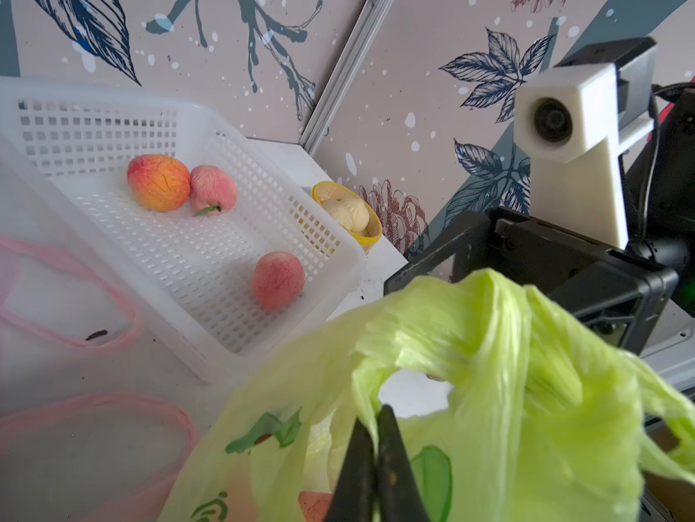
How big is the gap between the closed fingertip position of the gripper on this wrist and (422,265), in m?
0.088

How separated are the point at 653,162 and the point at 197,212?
0.460 meters

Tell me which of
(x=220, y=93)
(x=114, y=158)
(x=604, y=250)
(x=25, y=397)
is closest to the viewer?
(x=604, y=250)

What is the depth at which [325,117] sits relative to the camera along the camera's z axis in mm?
847

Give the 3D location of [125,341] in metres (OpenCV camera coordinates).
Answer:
(-0.208, 0.071, 0.295)

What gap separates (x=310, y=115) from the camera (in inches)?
34.16

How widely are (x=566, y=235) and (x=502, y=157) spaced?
0.576 m

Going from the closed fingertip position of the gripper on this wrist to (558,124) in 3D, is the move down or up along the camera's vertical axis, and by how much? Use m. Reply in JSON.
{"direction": "up", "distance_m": 0.106}

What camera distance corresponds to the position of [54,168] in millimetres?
341

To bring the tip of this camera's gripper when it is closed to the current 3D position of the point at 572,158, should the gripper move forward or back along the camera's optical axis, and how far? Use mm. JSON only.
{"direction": "forward", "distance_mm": 27}

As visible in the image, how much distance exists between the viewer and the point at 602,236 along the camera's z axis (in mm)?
143

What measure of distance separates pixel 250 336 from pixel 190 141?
306mm

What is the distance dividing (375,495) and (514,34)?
0.776 metres

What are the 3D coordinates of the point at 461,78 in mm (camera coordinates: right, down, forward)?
(261, -387, 640)

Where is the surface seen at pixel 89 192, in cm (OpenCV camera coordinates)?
(-30.7, -7.7, 37.4)

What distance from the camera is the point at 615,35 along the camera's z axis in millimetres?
488

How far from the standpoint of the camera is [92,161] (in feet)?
1.212

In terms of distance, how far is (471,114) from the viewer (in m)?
0.647

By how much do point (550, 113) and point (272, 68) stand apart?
71.2 centimetres

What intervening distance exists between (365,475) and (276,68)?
796mm

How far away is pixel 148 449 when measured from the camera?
0.830ft

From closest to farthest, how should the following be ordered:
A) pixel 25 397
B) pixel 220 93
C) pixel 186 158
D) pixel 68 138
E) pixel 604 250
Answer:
pixel 604 250, pixel 25 397, pixel 68 138, pixel 186 158, pixel 220 93

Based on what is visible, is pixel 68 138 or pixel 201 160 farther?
pixel 201 160

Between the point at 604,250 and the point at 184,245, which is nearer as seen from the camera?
the point at 604,250

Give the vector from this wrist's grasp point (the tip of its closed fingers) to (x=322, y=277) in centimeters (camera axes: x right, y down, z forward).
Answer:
(-4.5, -2.6, 35.4)

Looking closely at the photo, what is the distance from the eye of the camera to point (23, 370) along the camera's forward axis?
0.246 metres

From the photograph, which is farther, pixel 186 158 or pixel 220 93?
pixel 220 93
